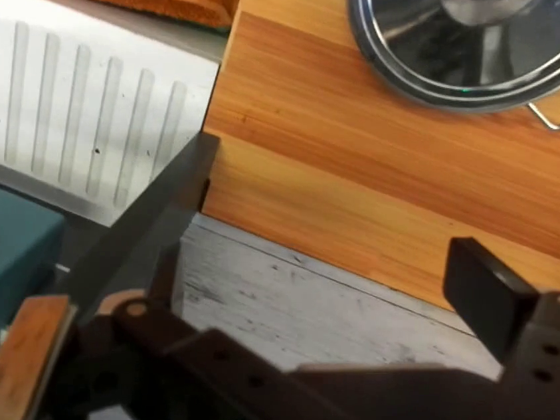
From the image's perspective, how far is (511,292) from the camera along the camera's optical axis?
12.5cm

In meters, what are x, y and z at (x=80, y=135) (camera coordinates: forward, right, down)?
(0.284, -0.120, -0.045)

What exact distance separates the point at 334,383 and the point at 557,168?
20.3 cm

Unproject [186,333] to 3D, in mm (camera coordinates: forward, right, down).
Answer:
(98, -19, 25)

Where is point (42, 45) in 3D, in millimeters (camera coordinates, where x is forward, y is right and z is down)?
(264, -134, -93)

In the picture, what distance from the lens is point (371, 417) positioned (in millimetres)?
82

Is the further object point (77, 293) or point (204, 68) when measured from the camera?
point (204, 68)

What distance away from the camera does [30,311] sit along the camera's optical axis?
4.07 inches

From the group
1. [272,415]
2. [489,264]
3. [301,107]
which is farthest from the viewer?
[301,107]

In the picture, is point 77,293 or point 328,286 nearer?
point 77,293

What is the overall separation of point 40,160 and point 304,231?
6.71 inches

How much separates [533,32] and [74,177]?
0.253 metres

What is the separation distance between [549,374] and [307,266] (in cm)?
19.6

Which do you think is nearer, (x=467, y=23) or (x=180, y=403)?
(x=180, y=403)

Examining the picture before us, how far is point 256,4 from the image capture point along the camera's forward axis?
236mm

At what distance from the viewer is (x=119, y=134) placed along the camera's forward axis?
0.279 metres

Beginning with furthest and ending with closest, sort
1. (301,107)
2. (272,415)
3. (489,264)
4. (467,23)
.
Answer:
(301,107) → (467,23) → (489,264) → (272,415)

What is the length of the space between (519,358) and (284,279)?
17.8cm

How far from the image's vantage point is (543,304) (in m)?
0.114

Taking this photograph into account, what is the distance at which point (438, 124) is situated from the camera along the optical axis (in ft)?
0.803

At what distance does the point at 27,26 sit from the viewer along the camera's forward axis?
0.857ft

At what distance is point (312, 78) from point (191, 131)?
0.073 meters

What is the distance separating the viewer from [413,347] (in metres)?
0.256
